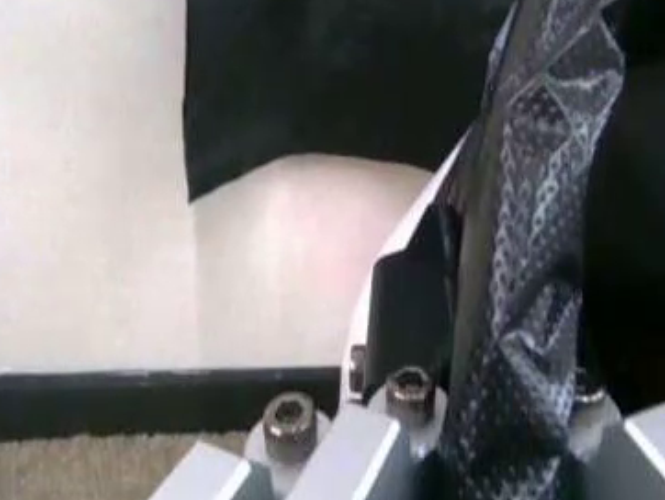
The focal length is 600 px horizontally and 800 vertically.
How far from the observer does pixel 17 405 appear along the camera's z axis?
19.03 inches

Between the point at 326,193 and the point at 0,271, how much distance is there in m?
0.23

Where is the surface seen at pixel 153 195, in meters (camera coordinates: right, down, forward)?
(-0.121, -0.028, 0.427)

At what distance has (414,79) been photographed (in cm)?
38.4

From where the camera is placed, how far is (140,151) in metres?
0.41

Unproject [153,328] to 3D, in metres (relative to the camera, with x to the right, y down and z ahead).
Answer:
(-0.136, 0.045, 0.479)

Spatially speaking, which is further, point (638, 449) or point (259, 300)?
point (259, 300)

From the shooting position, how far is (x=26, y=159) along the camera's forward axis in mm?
399

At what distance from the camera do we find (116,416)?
0.50 metres

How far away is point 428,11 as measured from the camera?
0.36 m

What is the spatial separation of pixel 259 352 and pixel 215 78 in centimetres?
21.4

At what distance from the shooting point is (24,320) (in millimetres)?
457

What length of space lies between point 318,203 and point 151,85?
131 millimetres

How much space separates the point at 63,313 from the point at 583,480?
44.0 centimetres

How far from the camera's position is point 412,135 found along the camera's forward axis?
410 millimetres

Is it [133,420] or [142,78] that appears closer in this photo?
[142,78]

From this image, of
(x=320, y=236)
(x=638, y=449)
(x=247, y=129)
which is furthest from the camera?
(x=320, y=236)

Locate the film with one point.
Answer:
[529,258]
